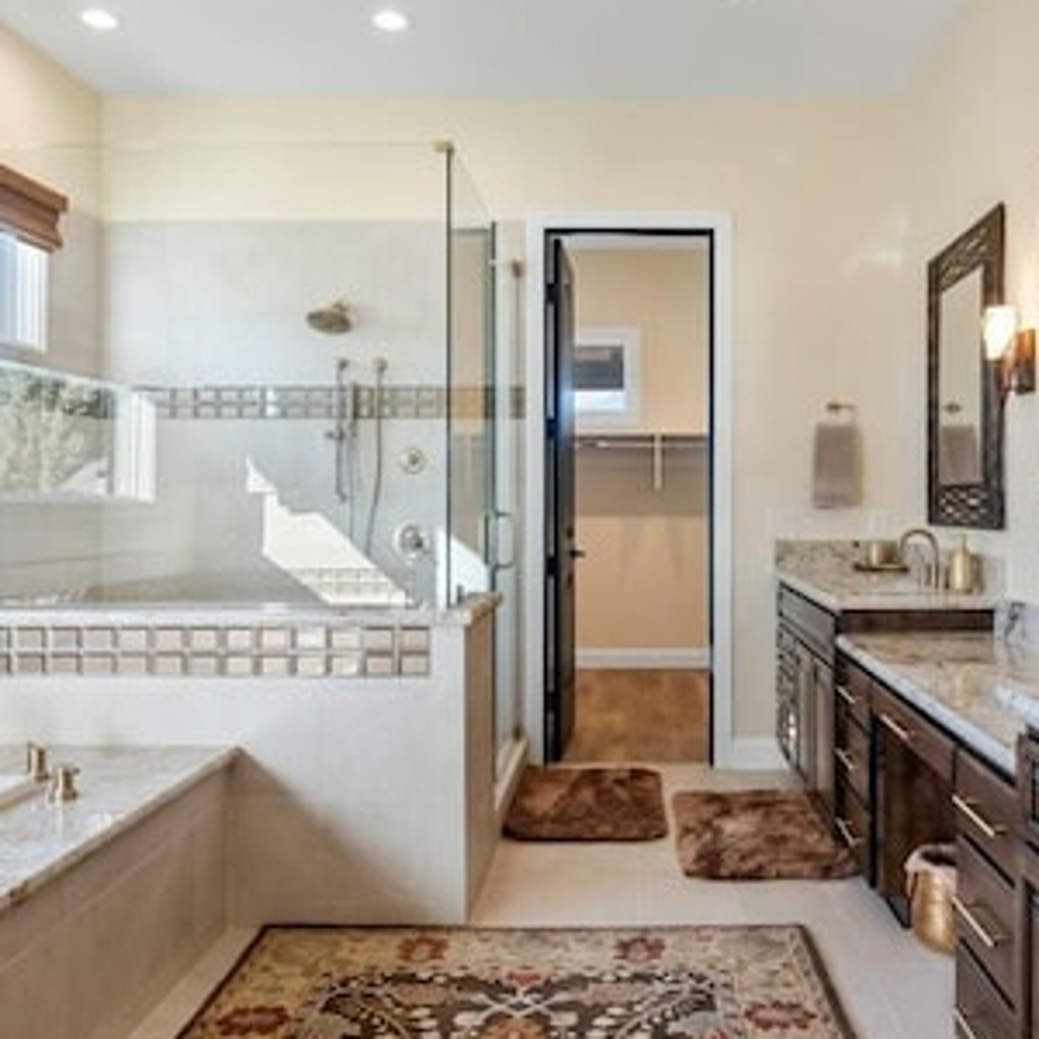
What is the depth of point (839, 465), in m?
4.504
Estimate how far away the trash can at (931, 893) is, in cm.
263.4
